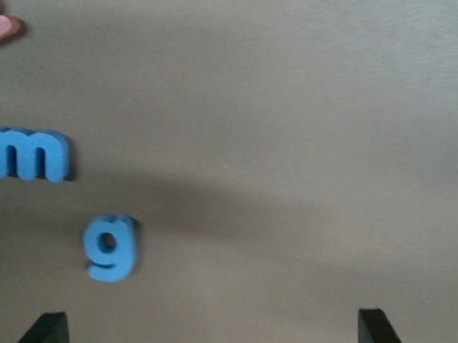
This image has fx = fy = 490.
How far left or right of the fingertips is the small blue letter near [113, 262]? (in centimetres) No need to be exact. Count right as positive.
-6
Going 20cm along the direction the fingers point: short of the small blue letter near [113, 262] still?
no
